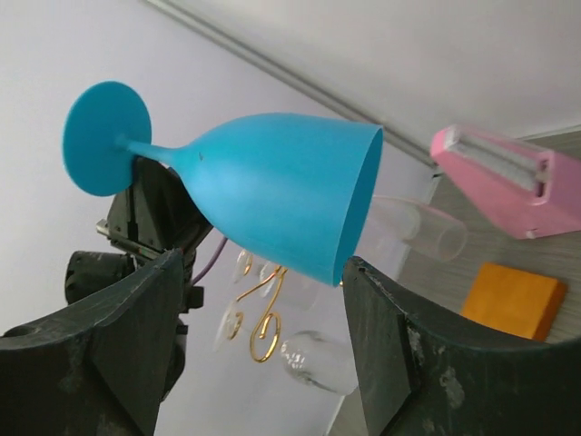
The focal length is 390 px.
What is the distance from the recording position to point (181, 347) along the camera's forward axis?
0.40m

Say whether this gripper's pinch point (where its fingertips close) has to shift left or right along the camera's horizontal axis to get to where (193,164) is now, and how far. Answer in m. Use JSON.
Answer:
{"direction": "left", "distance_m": 0.039}

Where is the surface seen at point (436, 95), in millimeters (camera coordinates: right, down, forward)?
(244, -205, 671)

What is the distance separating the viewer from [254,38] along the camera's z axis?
29.12 inches

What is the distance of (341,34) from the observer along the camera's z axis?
2.042ft

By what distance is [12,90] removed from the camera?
0.66m

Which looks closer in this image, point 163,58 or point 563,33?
point 563,33

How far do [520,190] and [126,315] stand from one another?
1.717ft

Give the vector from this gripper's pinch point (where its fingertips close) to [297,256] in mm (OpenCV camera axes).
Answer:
(14, 1, 35)

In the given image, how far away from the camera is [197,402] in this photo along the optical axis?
0.78 metres

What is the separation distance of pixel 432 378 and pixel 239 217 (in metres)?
0.13

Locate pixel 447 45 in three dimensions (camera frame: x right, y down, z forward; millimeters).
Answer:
(215, -237, 551)

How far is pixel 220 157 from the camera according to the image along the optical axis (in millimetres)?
191

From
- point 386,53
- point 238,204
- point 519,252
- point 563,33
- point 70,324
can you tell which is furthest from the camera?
point 386,53

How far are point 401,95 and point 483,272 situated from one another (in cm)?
33.9

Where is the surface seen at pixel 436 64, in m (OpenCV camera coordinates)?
(0.216, -0.230, 0.595)

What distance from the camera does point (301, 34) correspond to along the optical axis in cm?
66.9

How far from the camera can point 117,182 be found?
261mm

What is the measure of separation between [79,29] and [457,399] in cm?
83.8

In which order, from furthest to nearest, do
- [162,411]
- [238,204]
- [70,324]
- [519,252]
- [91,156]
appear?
[162,411] → [519,252] → [91,156] → [238,204] → [70,324]

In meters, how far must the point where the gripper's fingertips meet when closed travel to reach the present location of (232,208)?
0.05

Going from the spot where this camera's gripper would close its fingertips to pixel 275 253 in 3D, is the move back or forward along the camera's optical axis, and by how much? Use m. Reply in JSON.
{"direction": "forward", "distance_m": 0.043}

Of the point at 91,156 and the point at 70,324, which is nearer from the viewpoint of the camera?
the point at 70,324

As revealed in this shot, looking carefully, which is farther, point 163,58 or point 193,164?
point 163,58

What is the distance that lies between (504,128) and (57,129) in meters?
0.78

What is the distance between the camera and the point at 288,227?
177 mm

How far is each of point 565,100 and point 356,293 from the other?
58.4cm
